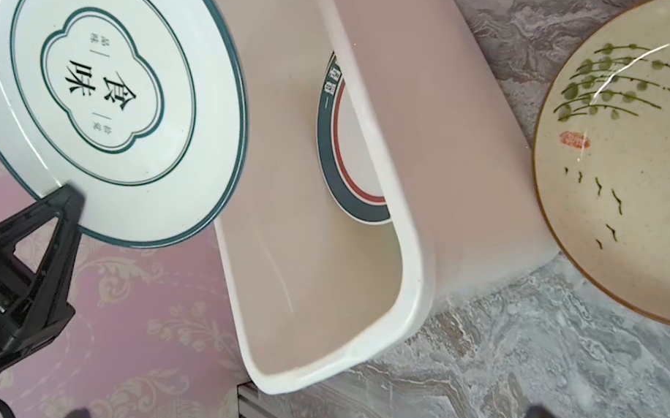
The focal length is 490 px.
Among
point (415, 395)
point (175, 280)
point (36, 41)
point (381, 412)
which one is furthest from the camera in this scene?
point (175, 280)

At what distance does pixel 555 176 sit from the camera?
0.356 meters

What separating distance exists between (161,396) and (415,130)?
2.182ft

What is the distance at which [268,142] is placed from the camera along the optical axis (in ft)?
1.680

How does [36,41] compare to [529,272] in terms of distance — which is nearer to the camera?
[36,41]

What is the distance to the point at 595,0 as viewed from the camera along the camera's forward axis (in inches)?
13.59

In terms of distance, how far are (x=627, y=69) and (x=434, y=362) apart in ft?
0.958

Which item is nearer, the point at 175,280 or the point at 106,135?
the point at 106,135

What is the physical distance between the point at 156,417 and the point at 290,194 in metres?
0.479

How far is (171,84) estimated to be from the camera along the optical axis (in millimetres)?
245

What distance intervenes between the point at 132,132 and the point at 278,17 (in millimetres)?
258

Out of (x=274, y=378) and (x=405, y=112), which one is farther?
(x=274, y=378)

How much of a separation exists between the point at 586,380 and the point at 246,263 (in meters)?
0.273

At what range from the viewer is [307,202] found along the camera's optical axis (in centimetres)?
51.0

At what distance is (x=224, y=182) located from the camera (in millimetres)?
254

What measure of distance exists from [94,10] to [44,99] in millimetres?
70

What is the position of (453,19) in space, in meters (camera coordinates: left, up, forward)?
(-0.100, 0.153, 0.413)

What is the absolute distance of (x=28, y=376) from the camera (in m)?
0.677

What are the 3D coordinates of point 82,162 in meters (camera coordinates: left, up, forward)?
(0.155, 0.027, 0.290)

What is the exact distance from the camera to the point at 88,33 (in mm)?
244

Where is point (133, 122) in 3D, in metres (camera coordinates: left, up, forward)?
(0.113, 0.046, 0.265)

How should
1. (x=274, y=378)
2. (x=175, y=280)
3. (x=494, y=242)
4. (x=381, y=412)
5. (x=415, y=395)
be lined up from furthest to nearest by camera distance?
(x=175, y=280) → (x=381, y=412) → (x=415, y=395) → (x=274, y=378) → (x=494, y=242)

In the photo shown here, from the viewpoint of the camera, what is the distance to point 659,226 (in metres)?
0.324
